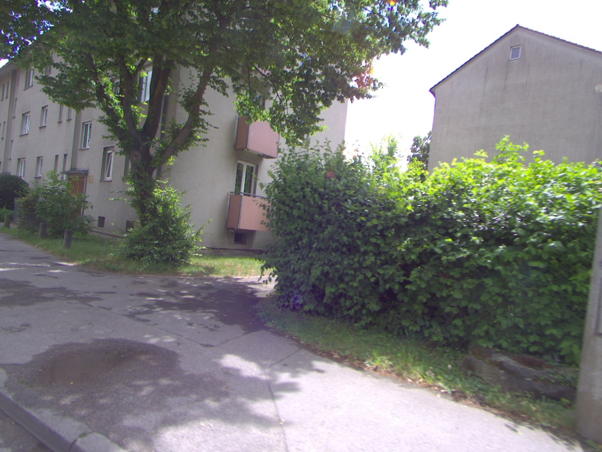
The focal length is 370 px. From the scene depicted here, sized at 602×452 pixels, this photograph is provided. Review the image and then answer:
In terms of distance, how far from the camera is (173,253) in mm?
8507

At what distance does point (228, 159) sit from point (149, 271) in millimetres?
6153

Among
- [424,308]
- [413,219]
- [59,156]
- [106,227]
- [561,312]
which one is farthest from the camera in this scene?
[59,156]

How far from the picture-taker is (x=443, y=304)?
474 centimetres

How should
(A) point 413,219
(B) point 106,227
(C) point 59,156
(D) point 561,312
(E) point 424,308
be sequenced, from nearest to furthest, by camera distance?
(D) point 561,312
(E) point 424,308
(A) point 413,219
(B) point 106,227
(C) point 59,156

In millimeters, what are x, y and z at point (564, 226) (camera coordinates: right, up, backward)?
(2769, -11, -3846)

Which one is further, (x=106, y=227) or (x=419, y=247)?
(x=106, y=227)

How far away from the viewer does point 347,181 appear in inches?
236

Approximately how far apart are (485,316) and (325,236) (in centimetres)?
224

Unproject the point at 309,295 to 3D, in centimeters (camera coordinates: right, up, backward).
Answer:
(13, -101, -560)

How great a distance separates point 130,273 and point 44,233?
5.06 meters

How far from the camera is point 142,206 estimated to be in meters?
8.88

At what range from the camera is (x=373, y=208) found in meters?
5.21

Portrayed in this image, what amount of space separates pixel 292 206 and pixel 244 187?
346 inches

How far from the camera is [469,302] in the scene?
4.43 meters

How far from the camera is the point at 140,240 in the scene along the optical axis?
879cm

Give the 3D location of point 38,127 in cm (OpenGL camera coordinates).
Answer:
(-1417, 512, -2047)

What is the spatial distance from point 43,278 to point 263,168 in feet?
29.6

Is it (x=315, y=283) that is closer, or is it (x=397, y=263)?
(x=397, y=263)

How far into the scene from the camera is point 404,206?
190 inches

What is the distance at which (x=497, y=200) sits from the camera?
4.63 meters

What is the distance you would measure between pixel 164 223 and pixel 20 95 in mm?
21495

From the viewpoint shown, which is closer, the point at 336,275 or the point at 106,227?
the point at 336,275
